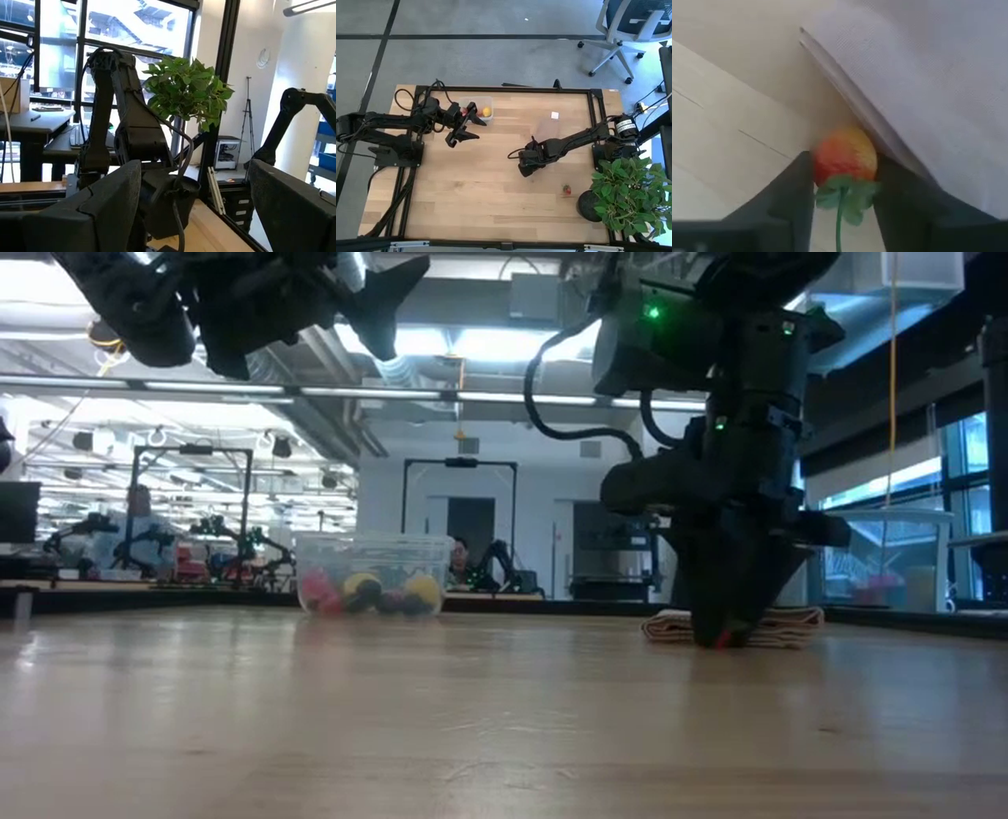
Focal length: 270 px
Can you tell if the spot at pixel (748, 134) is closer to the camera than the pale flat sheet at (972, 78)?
No

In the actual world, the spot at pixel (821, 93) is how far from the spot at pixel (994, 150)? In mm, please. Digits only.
61

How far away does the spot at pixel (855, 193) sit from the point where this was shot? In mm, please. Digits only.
91

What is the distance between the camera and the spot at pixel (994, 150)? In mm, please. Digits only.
84

